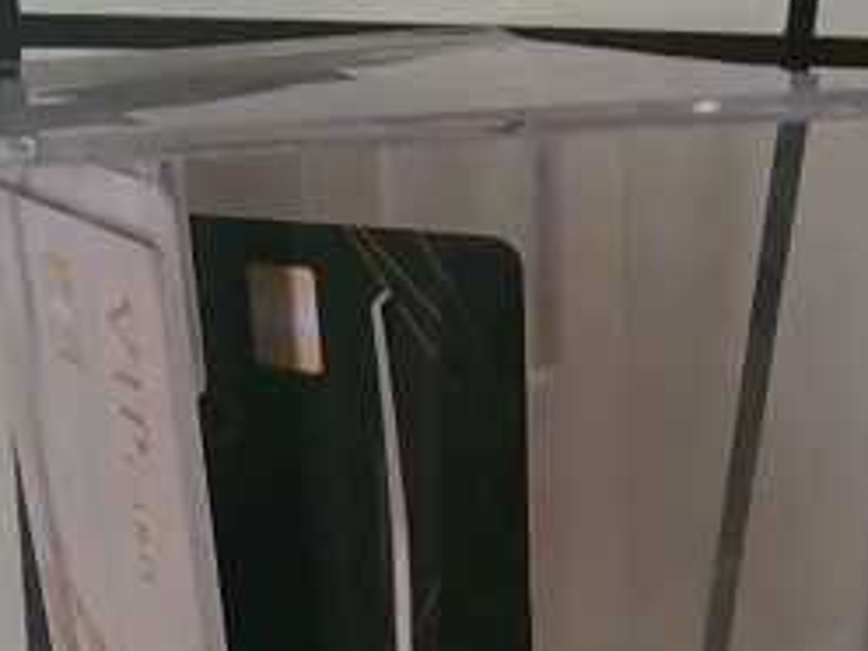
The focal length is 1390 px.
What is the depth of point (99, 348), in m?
0.137
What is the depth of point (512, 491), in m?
0.129
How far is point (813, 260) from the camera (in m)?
0.191
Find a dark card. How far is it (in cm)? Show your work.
Position in the image: (288, 292)
Endpoints: (223, 591), (527, 584)
Size in the image = √((527 - 223)² + (591 - 584)²) = 304 px
Actual size ≈ 3.0 cm
Depth = focal length × actual size / size in the image = 1390 × 3.0 / 304 = 13.7 cm
